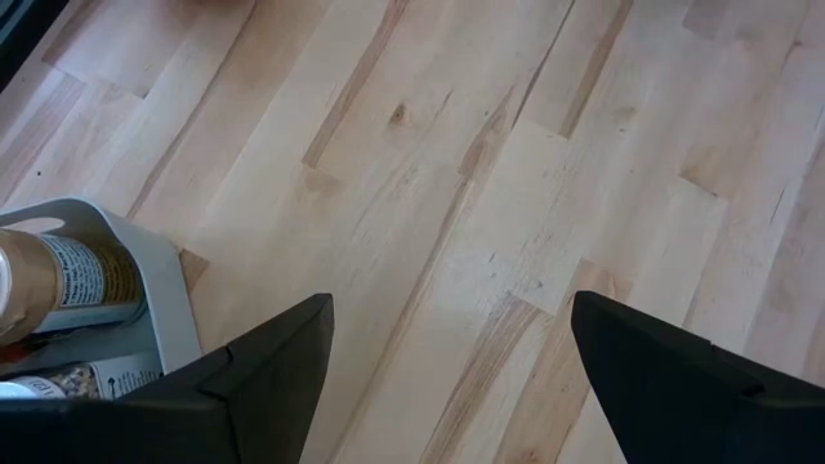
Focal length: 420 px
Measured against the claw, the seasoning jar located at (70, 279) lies left.
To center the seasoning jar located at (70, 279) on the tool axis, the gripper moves 7.6 inches left and 1.6 inches down.
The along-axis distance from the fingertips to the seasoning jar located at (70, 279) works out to 3.9 inches.
